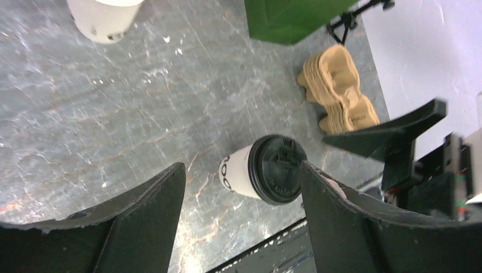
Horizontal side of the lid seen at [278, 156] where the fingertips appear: left
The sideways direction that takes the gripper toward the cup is right.
